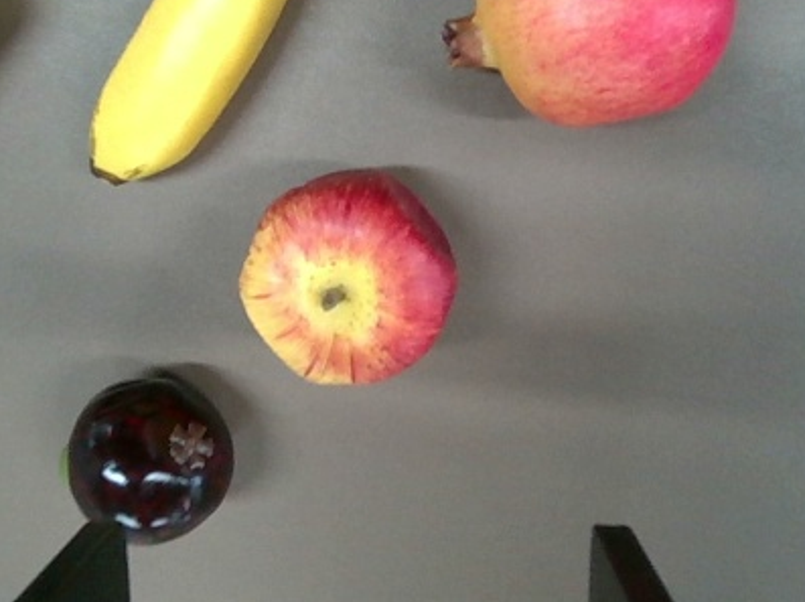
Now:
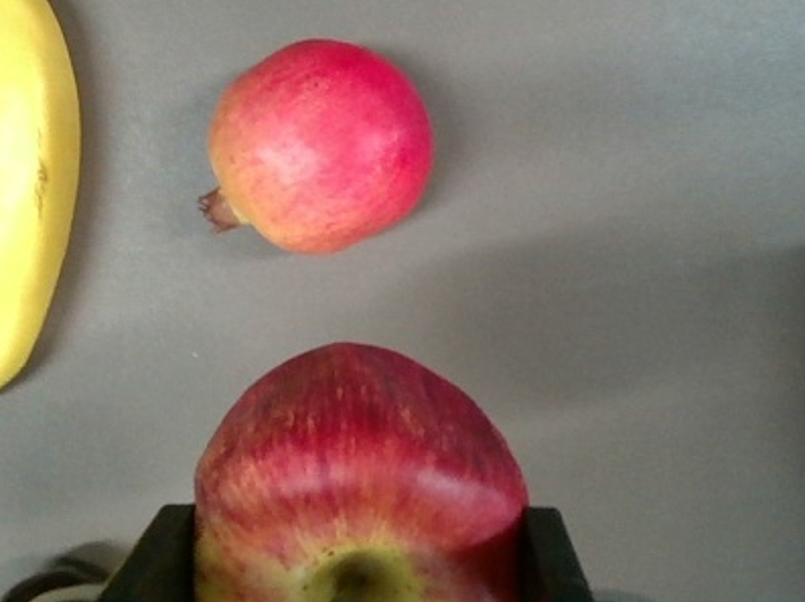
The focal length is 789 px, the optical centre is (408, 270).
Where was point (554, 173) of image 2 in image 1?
out of view
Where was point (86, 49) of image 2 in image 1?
out of view
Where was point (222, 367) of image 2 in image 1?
hidden
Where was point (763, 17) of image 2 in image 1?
out of view
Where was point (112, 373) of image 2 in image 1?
[272, 193]
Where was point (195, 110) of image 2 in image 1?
out of view
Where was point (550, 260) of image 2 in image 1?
[784, 209]
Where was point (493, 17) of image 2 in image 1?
out of view
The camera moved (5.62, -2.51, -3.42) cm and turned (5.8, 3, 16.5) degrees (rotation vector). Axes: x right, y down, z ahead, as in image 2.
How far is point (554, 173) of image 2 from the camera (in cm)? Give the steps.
Same point in image 1: out of view, so can't triangulate
Estimated depth ≈ 32.7 cm
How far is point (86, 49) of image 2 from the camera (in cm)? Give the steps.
Same point in image 1: out of view, so can't triangulate
Estimated depth ≈ 31.2 cm
